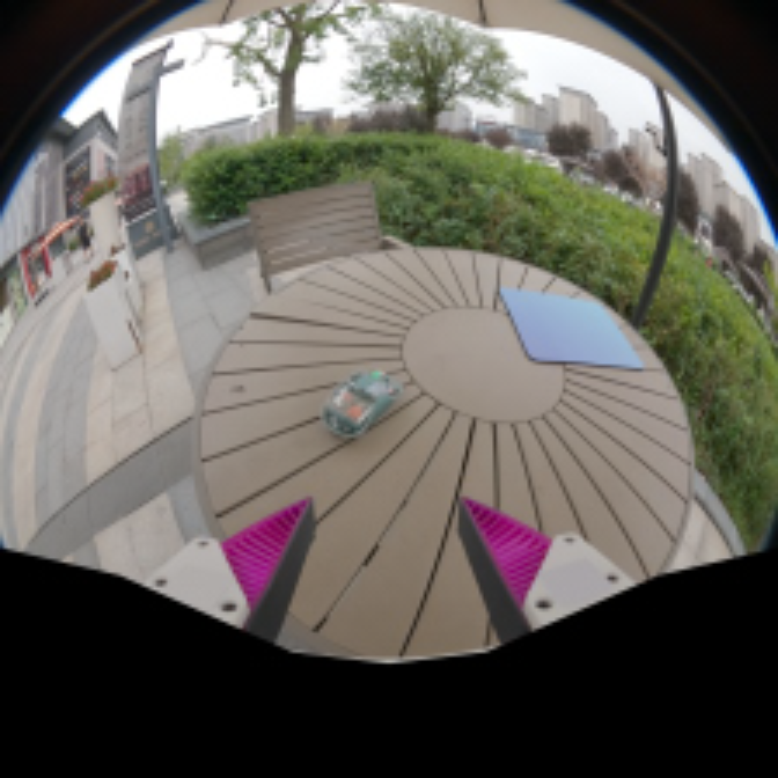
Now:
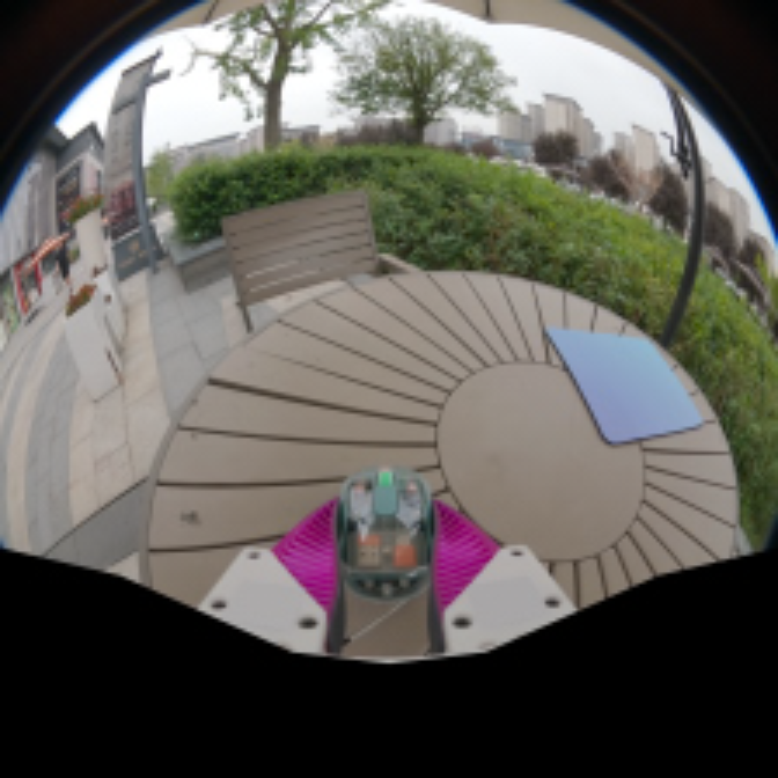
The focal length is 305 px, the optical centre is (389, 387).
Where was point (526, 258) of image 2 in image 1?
[523, 244]
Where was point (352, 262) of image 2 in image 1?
[357, 242]
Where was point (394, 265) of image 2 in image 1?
[393, 244]
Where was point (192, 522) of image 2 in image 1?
[239, 391]
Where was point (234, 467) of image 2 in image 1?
[270, 360]
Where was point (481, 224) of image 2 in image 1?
[481, 211]
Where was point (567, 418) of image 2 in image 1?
[500, 342]
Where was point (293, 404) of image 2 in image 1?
[311, 326]
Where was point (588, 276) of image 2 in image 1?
[579, 261]
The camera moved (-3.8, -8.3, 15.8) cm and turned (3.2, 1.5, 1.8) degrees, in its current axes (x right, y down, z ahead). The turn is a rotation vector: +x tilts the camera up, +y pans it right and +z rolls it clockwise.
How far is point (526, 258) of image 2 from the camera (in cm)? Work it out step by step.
In image 1: (523, 244)
Lens distortion: too large to triangulate
Depth: about 156.5 cm
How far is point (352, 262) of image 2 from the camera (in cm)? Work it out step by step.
In image 1: (357, 242)
Lens distortion: too large to triangulate
Depth: about 92.3 cm
